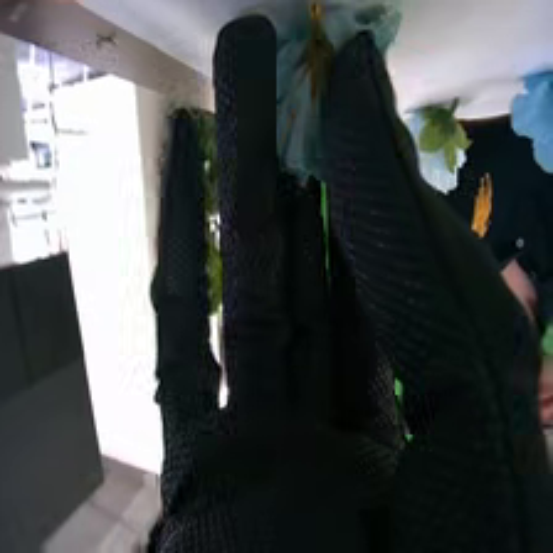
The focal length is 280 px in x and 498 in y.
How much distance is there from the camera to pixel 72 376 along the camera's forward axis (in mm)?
692

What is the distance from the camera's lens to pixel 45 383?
25.11 inches

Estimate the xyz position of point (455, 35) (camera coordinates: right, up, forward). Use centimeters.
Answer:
(8.1, 6.2, 12.7)

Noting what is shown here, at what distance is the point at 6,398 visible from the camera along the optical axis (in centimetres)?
57.3

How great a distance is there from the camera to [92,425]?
0.73 meters

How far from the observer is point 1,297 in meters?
0.57

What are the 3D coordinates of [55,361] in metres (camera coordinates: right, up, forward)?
(-0.534, -0.117, 0.659)

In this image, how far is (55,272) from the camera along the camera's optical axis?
0.68 m

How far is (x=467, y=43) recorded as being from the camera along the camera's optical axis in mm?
134

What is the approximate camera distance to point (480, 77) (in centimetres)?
18.0

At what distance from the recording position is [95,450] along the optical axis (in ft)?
2.40
